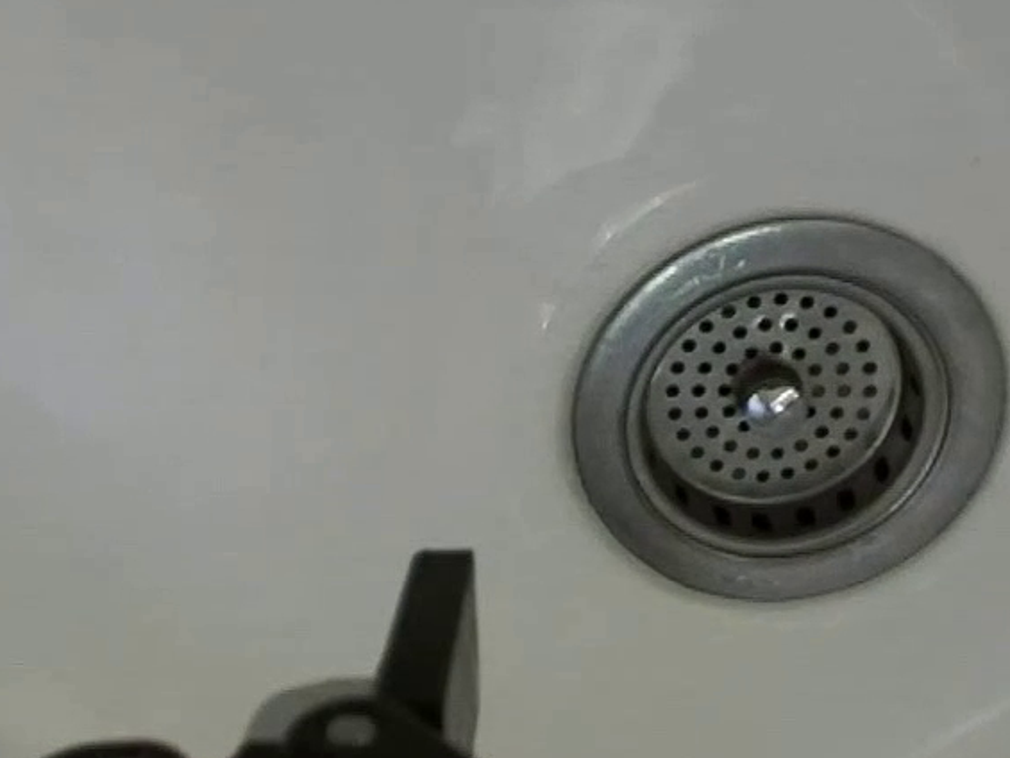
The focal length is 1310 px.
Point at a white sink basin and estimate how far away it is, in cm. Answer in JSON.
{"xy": [84, 149], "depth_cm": 29.5}
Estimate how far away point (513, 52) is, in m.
0.290
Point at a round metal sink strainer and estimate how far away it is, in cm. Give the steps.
Position in the image: (791, 390)
Edge pixels: (574, 408), (1003, 408)
Apparent span = 1003 - 574 = 429 px
Physical span ≈ 11.2 cm
Depth = focal length · physical span / apparent span = 1310 · 11.2 / 429 = 34.2 cm
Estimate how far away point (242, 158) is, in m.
0.298
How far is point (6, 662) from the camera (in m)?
0.360
